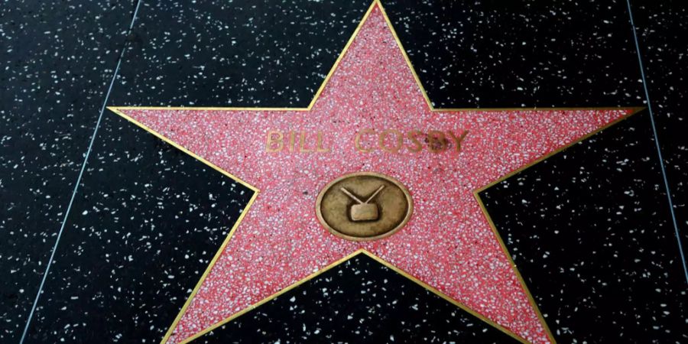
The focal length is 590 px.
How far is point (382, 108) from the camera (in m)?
0.99
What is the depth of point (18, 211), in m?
0.96
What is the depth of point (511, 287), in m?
0.84
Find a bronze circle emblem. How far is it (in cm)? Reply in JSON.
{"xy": [364, 206], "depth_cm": 90.0}
